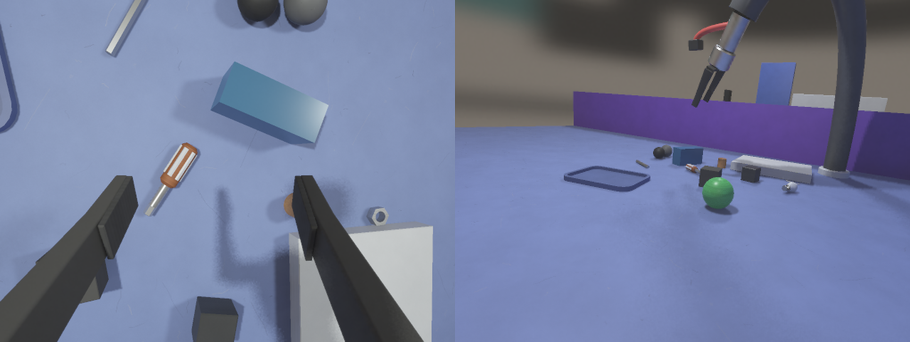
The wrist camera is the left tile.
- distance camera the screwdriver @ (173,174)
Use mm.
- 290 mm
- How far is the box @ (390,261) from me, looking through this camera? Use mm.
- 335 mm
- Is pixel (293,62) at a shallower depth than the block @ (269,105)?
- no
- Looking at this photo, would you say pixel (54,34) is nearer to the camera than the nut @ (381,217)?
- yes
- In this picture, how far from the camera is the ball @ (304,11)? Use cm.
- 29.0 cm
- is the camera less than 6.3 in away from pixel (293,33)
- no
